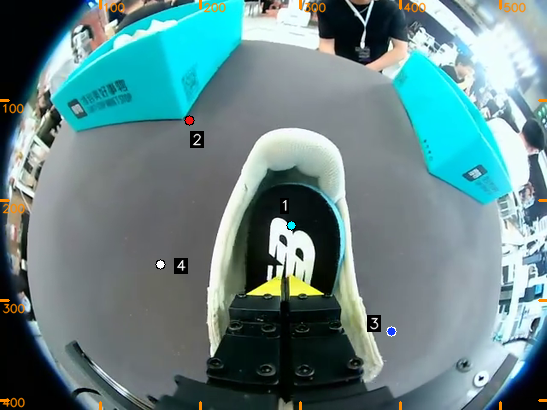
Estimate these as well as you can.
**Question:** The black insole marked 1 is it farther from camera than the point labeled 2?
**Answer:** No.

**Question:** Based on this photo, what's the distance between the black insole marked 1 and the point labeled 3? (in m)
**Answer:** 0.212

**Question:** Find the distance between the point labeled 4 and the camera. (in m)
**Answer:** 0.148

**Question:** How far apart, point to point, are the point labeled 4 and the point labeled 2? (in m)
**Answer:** 0.189

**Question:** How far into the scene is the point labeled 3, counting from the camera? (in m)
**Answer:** 0.164

